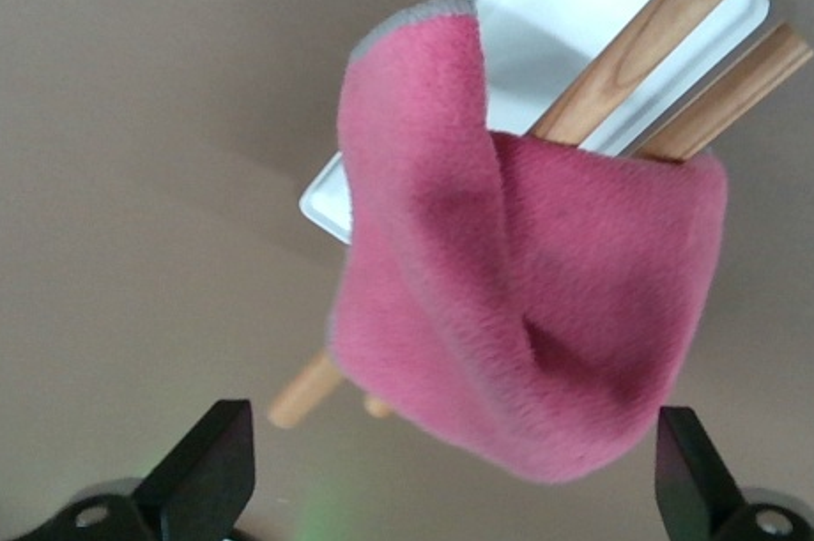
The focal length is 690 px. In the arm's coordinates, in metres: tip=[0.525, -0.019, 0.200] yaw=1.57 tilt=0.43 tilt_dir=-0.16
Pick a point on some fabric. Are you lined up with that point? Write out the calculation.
Fabric: pixel (526, 281)
Where the gripper would land: (466, 375)
Gap right in the image ≈ 0.016 m
Gap up in the image ≈ 0.012 m
Image right, in the arm's axes = (cos(yaw), sin(yaw)) = (cos(1.57), sin(1.57)) = (0.001, 1.000)
Image up, in the arm's axes = (-sin(yaw), cos(yaw)) = (-1.000, 0.001)
Move = gap right × image right + gap up × image up = 0.016 × (0.001, 1.000) + 0.012 × (-1.000, 0.001) = (-0.012, 0.016) m
New position = tip + move = (0.525, -0.019) + (-0.012, 0.016) = (0.513, -0.003) m
Distance to move = √((-0.012)² + 0.016²) = 0.02000 m
Lined up (within 0.02 m)? 0.02000 ≥ 0.02, so no
